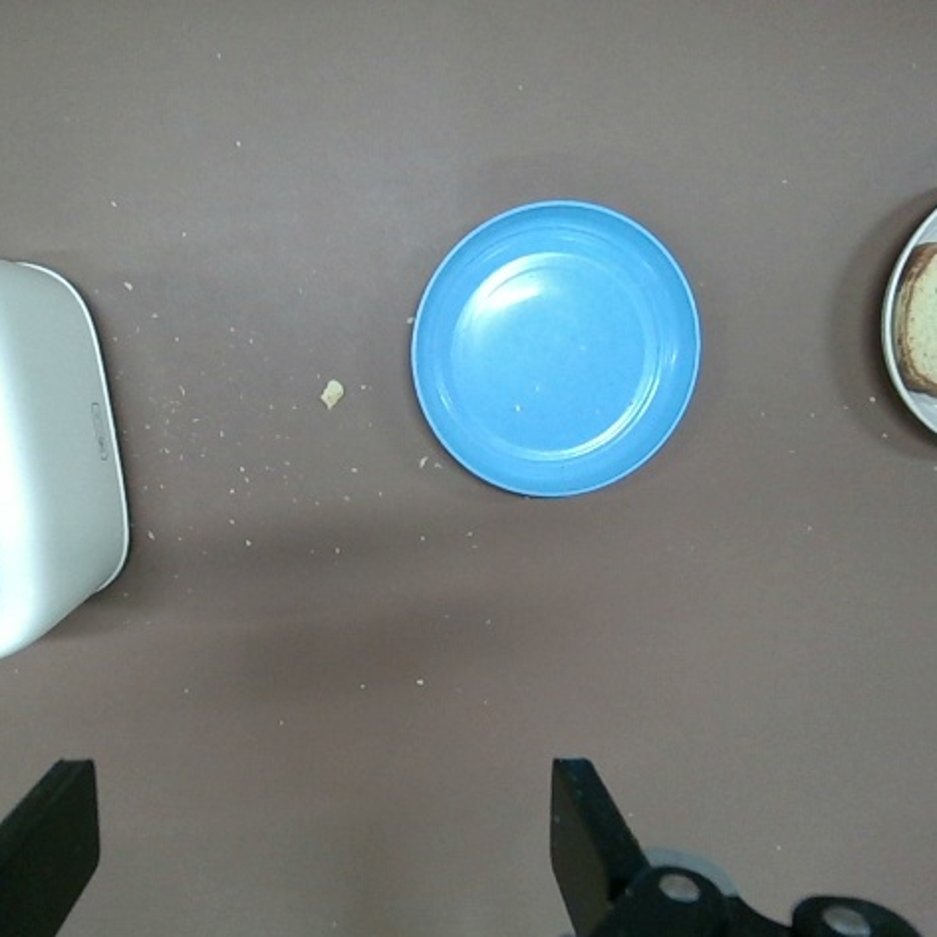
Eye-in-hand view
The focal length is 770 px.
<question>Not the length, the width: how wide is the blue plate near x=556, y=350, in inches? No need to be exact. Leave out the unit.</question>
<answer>8</answer>
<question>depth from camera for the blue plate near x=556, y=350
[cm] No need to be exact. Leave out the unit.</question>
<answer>54</answer>
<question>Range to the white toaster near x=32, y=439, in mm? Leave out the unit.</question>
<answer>403</answer>
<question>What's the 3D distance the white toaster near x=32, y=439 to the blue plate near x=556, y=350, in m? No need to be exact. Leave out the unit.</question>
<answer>0.34</answer>
